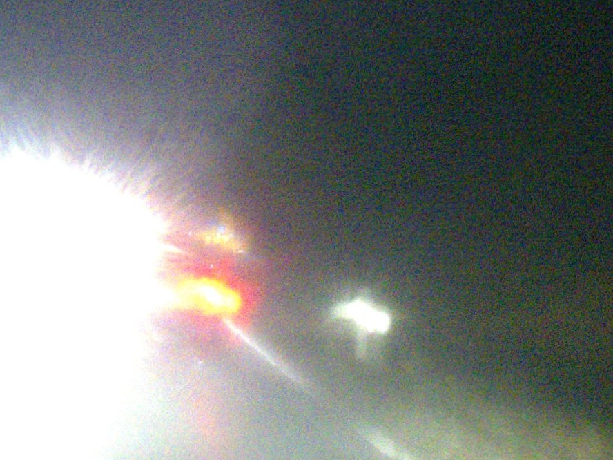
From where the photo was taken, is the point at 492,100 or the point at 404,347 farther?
the point at 492,100

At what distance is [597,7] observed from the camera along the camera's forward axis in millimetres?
37198

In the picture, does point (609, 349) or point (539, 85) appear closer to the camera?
point (609, 349)

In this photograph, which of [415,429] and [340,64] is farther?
[340,64]

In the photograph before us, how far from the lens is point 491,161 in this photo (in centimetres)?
5528

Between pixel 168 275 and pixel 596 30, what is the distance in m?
10.6

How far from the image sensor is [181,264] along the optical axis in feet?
93.8

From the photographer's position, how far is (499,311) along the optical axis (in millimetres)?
41071

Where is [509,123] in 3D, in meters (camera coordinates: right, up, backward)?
(4.63, 2.42, -54.60)

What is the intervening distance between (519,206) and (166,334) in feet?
87.2

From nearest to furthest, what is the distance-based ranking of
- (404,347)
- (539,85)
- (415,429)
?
(415,429) < (404,347) < (539,85)

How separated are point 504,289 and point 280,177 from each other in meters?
22.8

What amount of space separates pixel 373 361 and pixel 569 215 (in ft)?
91.0

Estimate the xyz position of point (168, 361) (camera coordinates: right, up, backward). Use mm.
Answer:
(-1666, -1585, -28672)

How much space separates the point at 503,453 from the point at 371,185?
5394 cm

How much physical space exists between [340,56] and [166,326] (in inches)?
1192

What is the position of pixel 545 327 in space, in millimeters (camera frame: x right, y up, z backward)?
(3983, -1611, -39809)

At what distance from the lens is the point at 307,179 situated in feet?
225

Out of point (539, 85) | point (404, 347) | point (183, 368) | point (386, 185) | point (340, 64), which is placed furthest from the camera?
point (386, 185)

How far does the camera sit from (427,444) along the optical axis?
1677 cm

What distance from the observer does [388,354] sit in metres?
27.1

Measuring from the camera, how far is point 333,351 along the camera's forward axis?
89.3 feet

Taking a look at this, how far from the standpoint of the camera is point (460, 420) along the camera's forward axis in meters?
16.2
